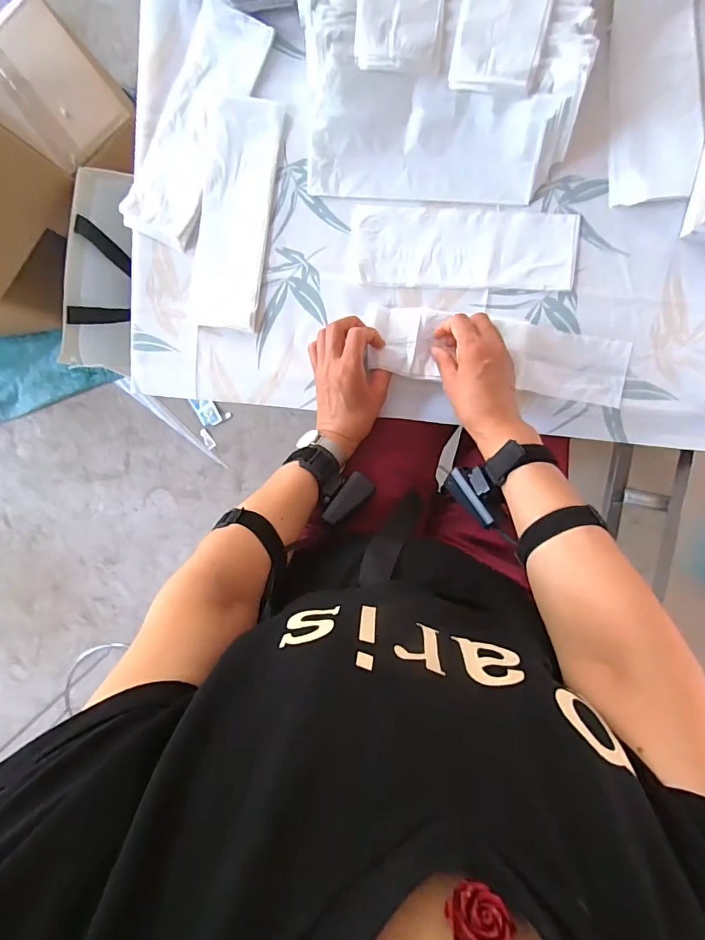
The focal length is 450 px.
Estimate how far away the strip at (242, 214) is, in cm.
53.8
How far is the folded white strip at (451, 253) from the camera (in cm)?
52.3
